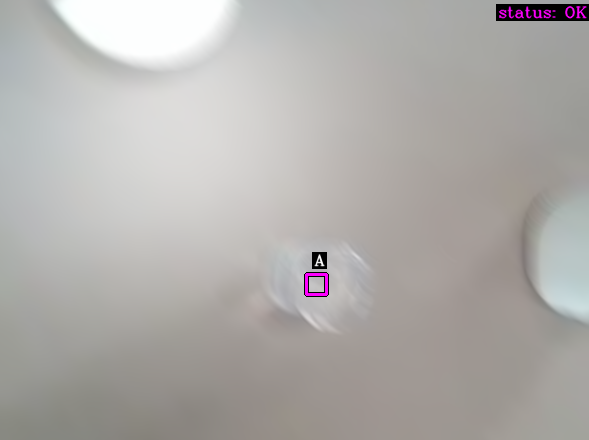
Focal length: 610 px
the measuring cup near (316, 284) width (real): 6.3 cm
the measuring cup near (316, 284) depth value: 50.2 cm
